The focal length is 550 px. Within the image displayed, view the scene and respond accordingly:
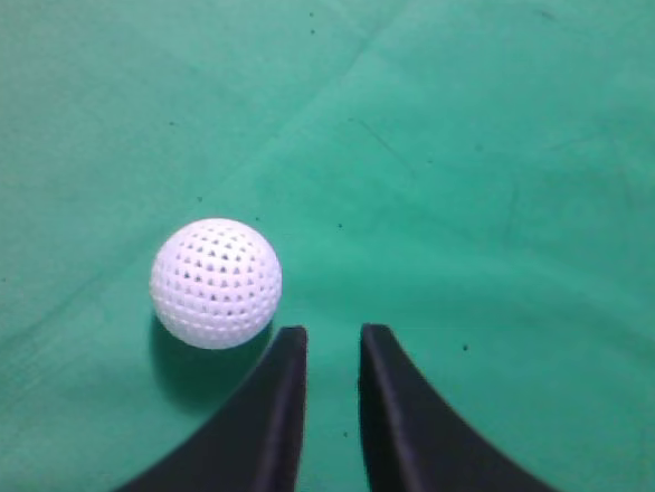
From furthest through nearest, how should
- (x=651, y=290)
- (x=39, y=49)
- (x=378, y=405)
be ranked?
1. (x=651, y=290)
2. (x=39, y=49)
3. (x=378, y=405)

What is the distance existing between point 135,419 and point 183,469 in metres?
0.134

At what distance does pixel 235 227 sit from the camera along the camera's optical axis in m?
0.167

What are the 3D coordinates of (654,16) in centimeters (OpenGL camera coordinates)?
(13.1, 9.2, -21.9)

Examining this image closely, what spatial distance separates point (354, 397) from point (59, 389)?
0.100 metres

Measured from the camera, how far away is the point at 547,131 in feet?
0.694

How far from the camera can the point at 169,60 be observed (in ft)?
0.640

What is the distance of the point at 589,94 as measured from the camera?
0.214 metres

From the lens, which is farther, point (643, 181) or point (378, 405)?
point (643, 181)

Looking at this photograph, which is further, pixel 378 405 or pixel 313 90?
pixel 313 90

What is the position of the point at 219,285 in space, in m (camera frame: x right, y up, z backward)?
(-0.030, -0.011, -0.154)

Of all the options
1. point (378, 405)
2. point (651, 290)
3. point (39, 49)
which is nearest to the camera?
point (378, 405)

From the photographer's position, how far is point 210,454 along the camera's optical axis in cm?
7.2

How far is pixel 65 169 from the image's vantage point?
0.621ft

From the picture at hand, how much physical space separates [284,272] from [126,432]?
0.075 metres

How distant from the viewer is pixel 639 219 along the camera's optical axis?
0.214 m

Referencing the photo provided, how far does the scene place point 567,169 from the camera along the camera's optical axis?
21.2cm

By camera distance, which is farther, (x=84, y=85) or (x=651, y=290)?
(x=651, y=290)

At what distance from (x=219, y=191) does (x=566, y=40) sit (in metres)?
0.147

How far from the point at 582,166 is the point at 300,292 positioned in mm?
119

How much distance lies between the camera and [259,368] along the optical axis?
0.096 meters

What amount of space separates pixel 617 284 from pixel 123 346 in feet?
0.599

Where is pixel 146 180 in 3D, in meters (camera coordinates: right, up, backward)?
(-0.063, 0.023, -0.192)
